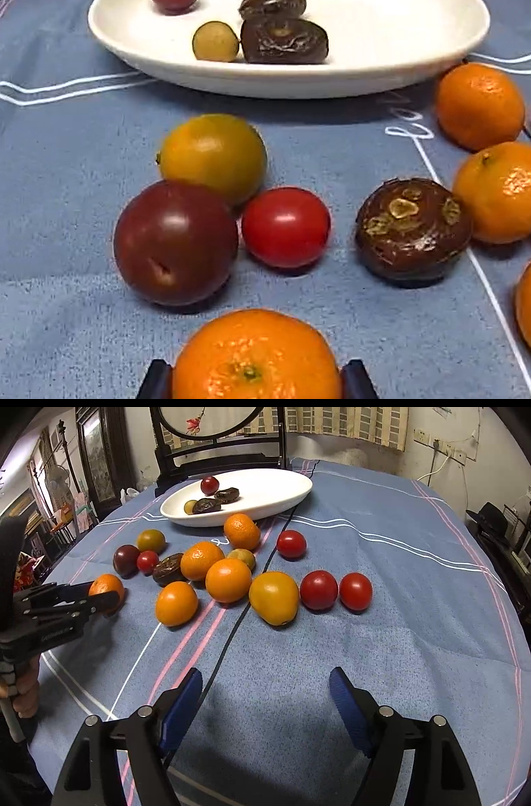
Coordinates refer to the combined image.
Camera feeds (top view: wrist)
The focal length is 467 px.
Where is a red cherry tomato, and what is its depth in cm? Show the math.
Location: (286, 227)
Endpoints: (286, 187), (286, 272)
Apparent span = 272 - 187 = 85 px
Physical span ≈ 2.9 cm
Depth = focal length · physical span / apparent span = 467 · 2.9 / 85 = 15.9 cm
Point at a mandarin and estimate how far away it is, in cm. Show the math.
Location: (257, 394)
Endpoints: (171, 395), (343, 395)
Apparent span = 343 - 171 = 172 px
Physical span ≈ 4.1 cm
Depth = focal length · physical span / apparent span = 467 · 4.1 / 172 = 11.1 cm
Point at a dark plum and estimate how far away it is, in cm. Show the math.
Location: (175, 244)
Endpoints: (159, 306), (192, 182)
Apparent span = √((192 - 159)² + (306 - 182)²) = 128 px
Physical span ≈ 4.1 cm
Depth = focal length · physical span / apparent span = 467 · 4.1 / 128 = 15.0 cm
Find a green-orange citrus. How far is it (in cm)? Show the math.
Location: (214, 159)
Endpoints: (168, 134), (265, 174)
Apparent span = √((265 - 168)² + (174 - 134)²) = 105 px
Physical span ≈ 4.0 cm
Depth = focal length · physical span / apparent span = 467 · 4.0 / 105 = 17.8 cm
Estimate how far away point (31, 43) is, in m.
0.285
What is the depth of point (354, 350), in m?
0.147
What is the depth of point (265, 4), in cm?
25.5
